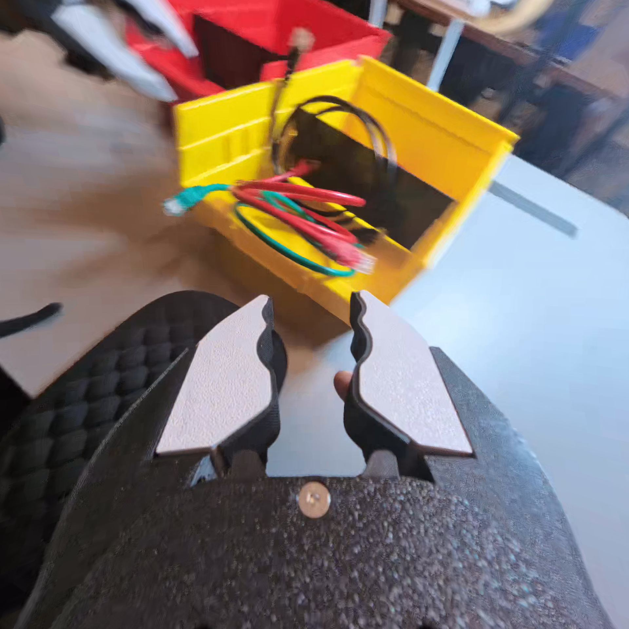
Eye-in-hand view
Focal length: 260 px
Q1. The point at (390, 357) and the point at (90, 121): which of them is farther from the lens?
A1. point at (90, 121)

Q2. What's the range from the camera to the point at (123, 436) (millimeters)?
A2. 64

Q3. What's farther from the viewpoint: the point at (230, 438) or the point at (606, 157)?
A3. point at (606, 157)

